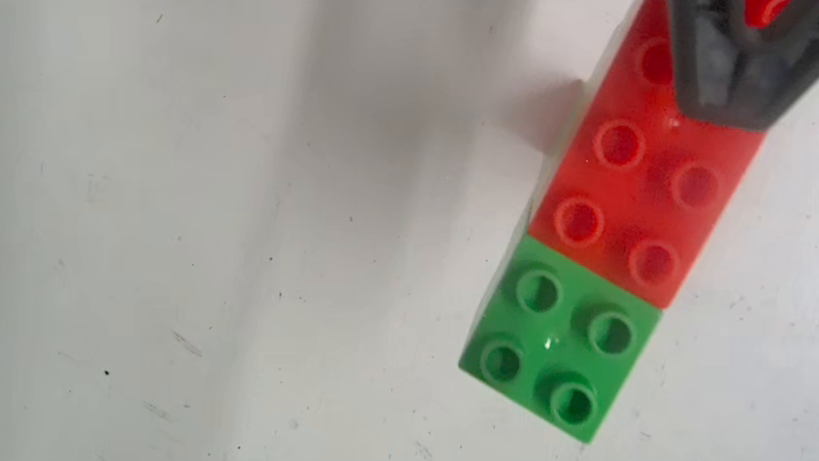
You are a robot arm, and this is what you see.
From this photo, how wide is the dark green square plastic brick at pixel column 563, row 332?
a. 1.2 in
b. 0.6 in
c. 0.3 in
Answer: a
